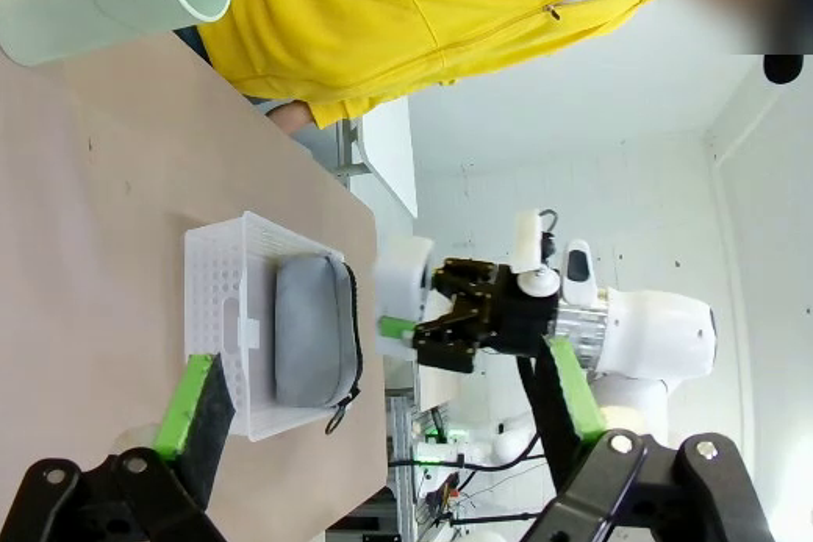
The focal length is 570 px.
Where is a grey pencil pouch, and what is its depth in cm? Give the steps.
Location: (318, 350)
Opposite edges: (318, 255), (318, 406)
Span in the image = 406 − 255 = 151 px
Physical span ≈ 18.5 cm
Depth = focal length × physical span ÷ span in the image = 570 × 18.5 ÷ 151 = 69.8 cm
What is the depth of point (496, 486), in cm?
277.1
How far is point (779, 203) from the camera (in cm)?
226.3
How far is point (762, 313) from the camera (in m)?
2.419
